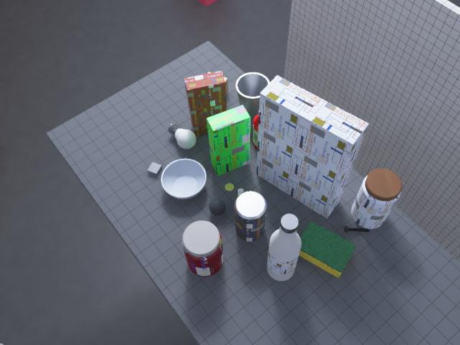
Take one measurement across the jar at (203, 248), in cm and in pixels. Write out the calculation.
Actual size: about 7.5 cm
Endpoints: (184, 253), (221, 244)
Apparent size = sqrt((221 - 184)^2 + (253 - 244)^2) = 38 px
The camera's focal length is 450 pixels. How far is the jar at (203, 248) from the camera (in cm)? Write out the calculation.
Distance from the camera = focal length * actual size / apparent size = 450 * 7.5 / 38 = 88.8 cm
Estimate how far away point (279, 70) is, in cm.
249.9
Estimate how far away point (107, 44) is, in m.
2.645
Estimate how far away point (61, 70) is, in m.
2.546
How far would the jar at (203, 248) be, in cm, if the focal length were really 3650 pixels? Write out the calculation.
Distance from the camera = focal length * actual size / apparent size = 3650 * 7.5 / 38 = 720.4 cm
